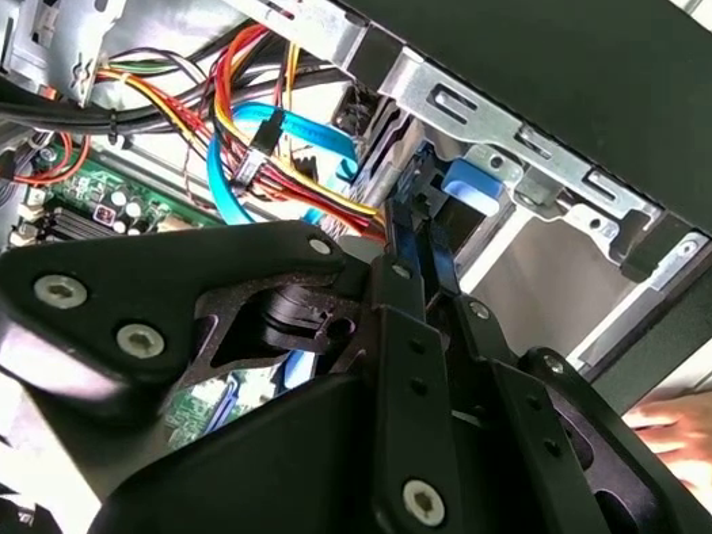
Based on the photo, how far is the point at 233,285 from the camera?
93 millimetres

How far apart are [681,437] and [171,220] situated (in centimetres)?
37.5

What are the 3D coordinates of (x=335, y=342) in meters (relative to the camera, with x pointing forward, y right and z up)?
(0.116, -0.004, -0.016)

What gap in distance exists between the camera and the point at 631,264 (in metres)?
0.149

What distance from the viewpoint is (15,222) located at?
1.075ft

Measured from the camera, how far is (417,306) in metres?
0.113

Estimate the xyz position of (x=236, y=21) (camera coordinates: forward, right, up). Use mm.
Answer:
(271, -60, 123)

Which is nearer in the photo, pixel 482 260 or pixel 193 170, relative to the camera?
pixel 482 260

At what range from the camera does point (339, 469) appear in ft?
0.236

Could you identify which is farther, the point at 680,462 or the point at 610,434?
the point at 680,462

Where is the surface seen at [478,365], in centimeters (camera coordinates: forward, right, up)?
(10.6, 2.4, -2.0)

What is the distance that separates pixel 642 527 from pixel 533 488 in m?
0.032

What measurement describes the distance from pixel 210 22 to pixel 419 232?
0.610ft

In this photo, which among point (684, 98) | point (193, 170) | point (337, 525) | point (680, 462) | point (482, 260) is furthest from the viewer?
point (680, 462)

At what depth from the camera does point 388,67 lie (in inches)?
4.93

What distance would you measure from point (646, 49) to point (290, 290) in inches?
3.71

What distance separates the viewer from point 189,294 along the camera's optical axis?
0.272 ft

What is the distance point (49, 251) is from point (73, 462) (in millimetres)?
30

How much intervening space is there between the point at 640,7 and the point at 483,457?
3.90 inches

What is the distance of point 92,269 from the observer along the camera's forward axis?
0.078 metres

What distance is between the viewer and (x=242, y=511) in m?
0.061

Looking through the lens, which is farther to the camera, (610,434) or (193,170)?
(193,170)

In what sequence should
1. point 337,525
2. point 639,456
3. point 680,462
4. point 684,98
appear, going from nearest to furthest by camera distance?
point 337,525 → point 639,456 → point 684,98 → point 680,462
